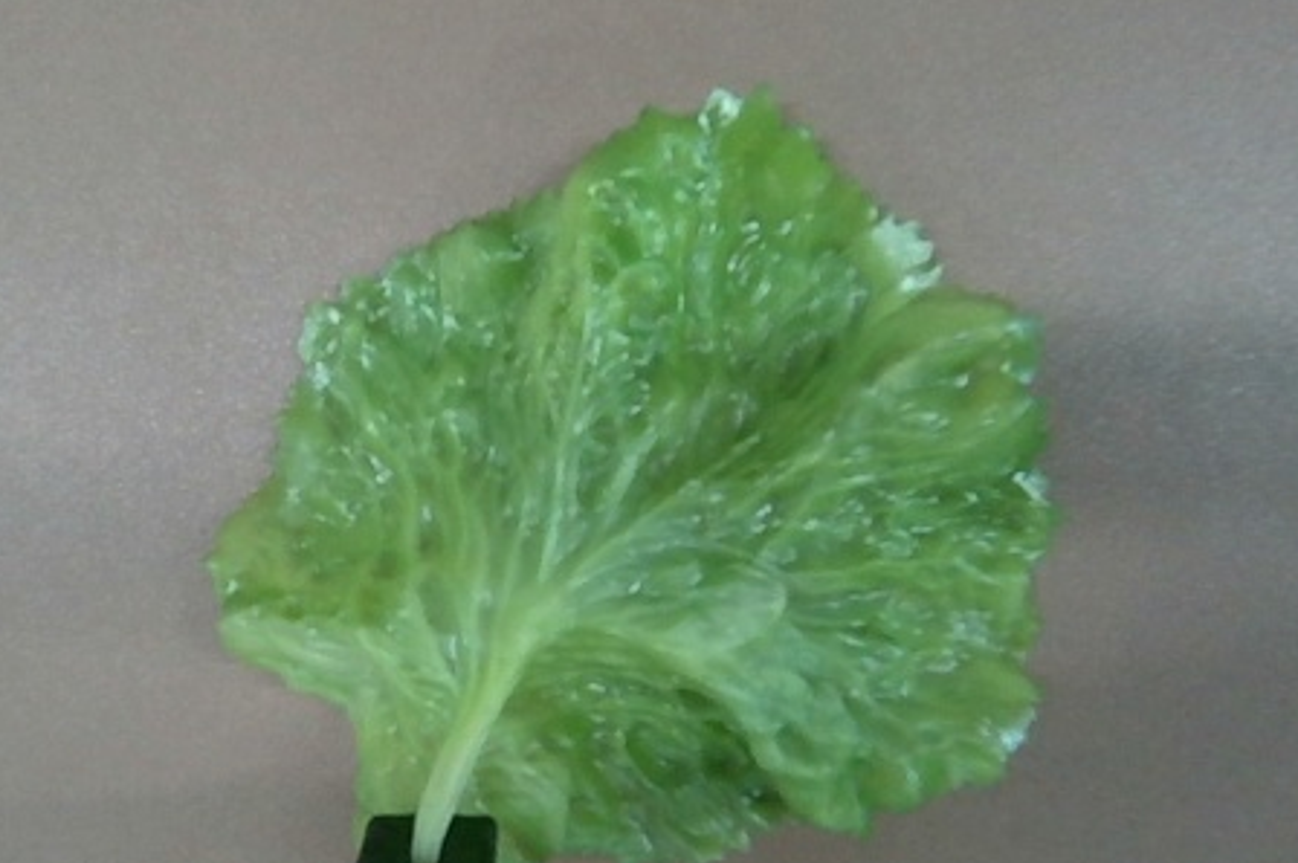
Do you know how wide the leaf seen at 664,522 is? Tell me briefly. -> The real-world width of the leaf seen at 664,522 is close to 12.6cm.
